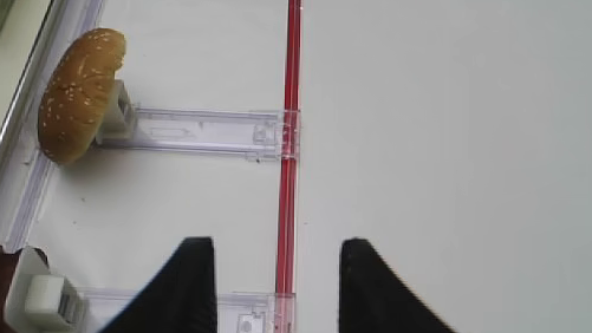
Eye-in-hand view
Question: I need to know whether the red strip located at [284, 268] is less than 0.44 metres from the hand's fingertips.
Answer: Yes

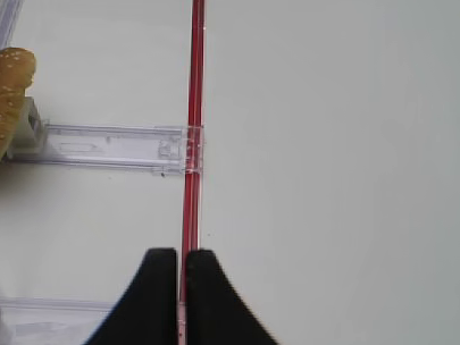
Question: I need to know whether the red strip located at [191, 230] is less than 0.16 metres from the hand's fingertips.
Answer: No

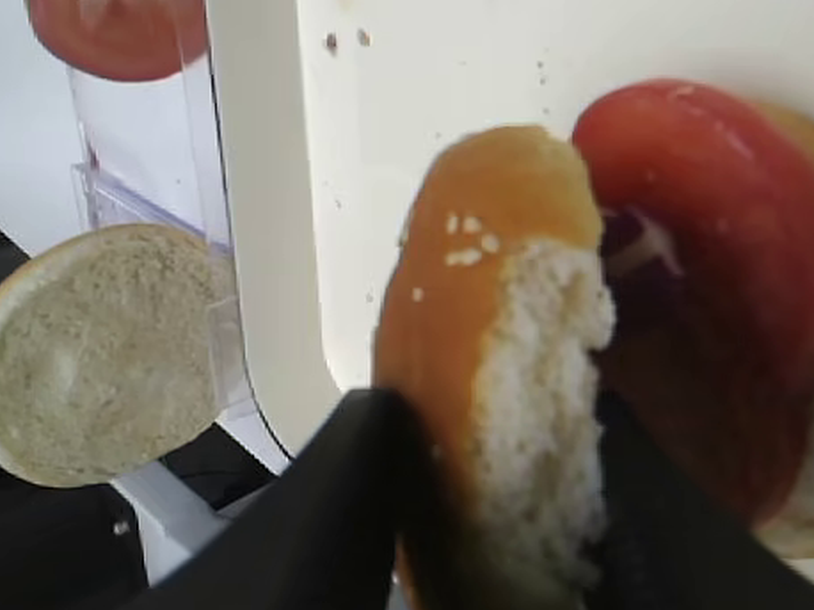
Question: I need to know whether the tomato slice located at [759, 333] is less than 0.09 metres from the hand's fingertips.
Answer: Yes

